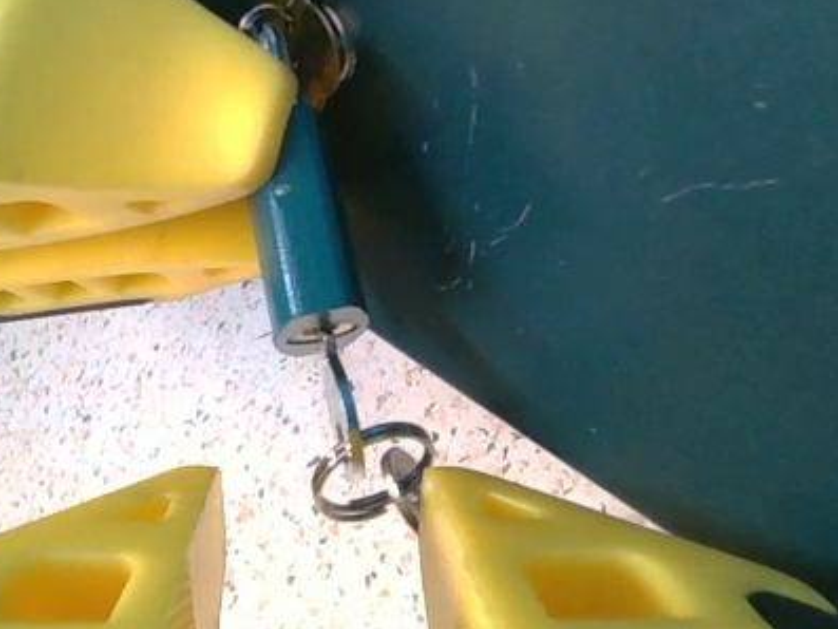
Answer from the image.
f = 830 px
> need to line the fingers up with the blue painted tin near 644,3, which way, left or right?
right
